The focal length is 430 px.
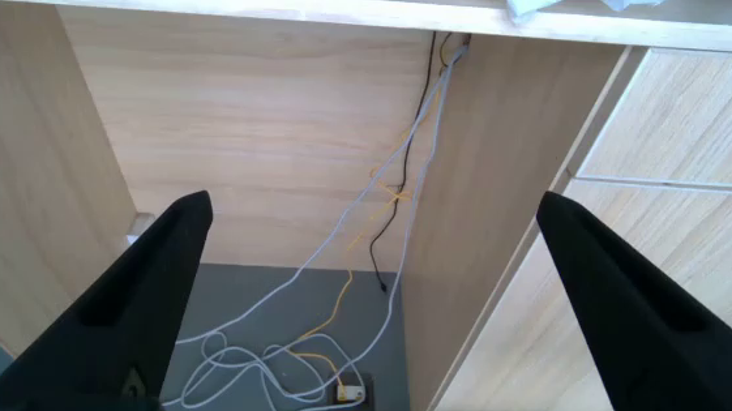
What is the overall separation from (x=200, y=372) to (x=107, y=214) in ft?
1.390

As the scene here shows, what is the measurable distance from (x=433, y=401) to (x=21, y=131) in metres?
0.841

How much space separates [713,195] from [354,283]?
2.926ft

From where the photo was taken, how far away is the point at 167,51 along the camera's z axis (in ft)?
2.645

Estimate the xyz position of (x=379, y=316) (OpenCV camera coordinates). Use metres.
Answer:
(0.034, 0.293, 1.143)

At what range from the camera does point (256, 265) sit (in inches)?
48.22

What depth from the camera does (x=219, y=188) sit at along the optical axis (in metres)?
1.038

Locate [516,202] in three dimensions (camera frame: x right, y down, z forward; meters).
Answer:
(0.176, -0.002, 0.524)

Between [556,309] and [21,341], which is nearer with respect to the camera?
[556,309]

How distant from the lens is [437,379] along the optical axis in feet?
2.633

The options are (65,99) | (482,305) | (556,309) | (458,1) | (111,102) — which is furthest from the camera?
(111,102)

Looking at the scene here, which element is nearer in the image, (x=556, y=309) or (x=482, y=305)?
(x=556, y=309)

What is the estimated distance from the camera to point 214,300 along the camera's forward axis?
3.742 ft

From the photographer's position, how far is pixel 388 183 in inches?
39.47

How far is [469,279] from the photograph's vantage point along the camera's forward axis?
2.176 ft

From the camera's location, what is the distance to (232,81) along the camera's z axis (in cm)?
84.7

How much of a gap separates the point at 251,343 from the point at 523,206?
81.0 cm

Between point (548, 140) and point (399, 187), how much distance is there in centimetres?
56.5

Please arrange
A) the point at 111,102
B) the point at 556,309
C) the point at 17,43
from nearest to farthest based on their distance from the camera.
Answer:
the point at 556,309, the point at 17,43, the point at 111,102

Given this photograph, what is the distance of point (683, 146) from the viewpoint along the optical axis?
1.208 ft

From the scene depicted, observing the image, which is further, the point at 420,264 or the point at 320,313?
the point at 320,313

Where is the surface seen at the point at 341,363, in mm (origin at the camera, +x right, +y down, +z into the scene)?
(-60, 388, 1057)

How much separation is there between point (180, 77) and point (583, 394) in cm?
91.4
